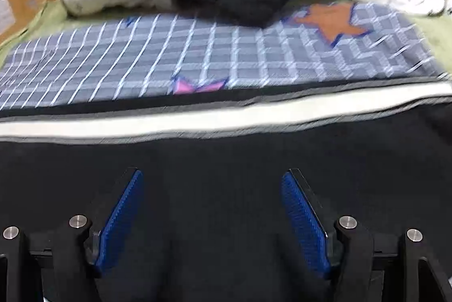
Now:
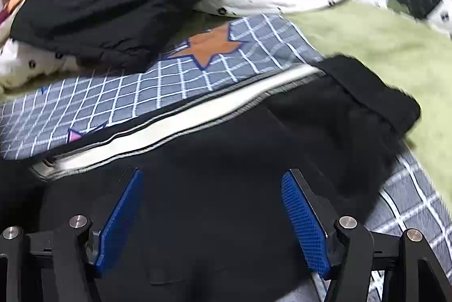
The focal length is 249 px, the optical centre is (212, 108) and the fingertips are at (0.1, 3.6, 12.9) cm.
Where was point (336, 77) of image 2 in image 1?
out of view
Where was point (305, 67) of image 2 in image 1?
[449, 82]
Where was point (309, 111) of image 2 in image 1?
out of view
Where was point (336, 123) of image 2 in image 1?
out of view
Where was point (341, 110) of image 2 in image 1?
out of view
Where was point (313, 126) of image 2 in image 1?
out of view
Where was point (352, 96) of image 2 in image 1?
out of view
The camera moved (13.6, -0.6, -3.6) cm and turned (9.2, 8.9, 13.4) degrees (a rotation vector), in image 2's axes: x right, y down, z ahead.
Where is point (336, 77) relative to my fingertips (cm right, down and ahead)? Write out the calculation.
Same point in image 1: out of view, so can't triangulate
Depth: about 24.6 cm
Right of the camera: about 13.4 cm
Down from the camera: about -3.4 cm
Offset = (right, down, depth) - fingertips = (13.4, -3.4, 24.6) - (0.1, 3.6, 12.9) = (13.3, -7.0, 11.7) cm
Between the fingers? no
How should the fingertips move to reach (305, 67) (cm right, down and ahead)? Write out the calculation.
Same point in image 1: (449, 82)
Lens distortion: too large to triangulate
Depth: about 28.3 cm
Right of the camera: about 11.3 cm
Down from the camera: about -5.0 cm
Offset = (right, down, depth) - fingertips = (11.3, -5.0, 28.3) - (0.1, 3.6, 12.9) = (11.2, -8.6, 15.4) cm
Between the fingers? no
